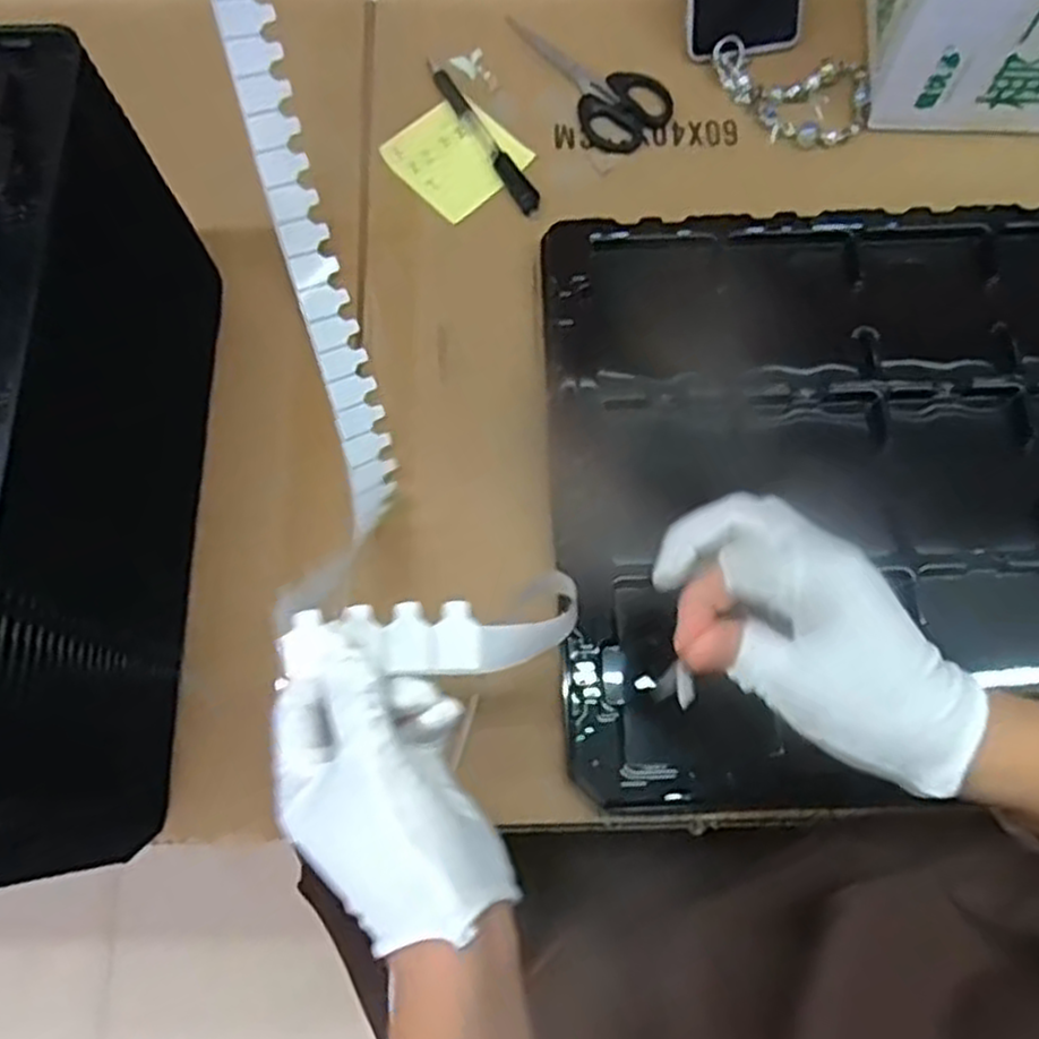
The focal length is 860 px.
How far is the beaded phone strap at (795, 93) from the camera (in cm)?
57.2
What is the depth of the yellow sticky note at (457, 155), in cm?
56.7
